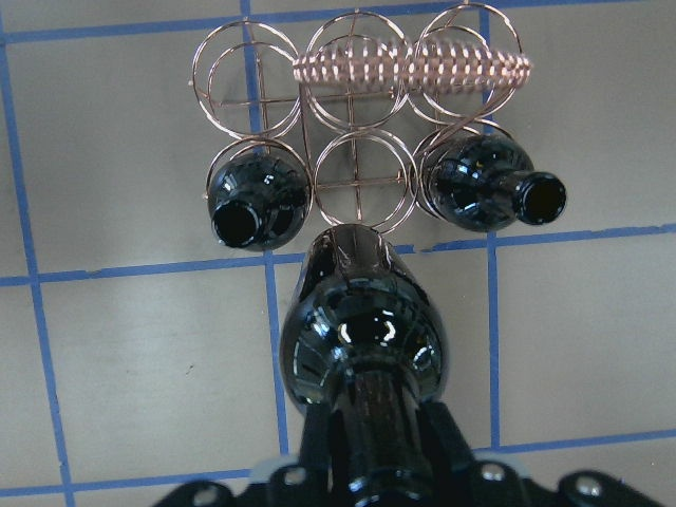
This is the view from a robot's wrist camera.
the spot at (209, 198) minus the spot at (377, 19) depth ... -5.4 in
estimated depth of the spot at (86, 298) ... 20.3 in
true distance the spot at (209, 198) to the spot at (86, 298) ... 10.2 in
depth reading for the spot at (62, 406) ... 20.9 in
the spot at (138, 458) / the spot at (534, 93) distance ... 22.9 in
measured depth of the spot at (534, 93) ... 19.8 in
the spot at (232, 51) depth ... 19.1 in
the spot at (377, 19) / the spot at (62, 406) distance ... 20.8 in
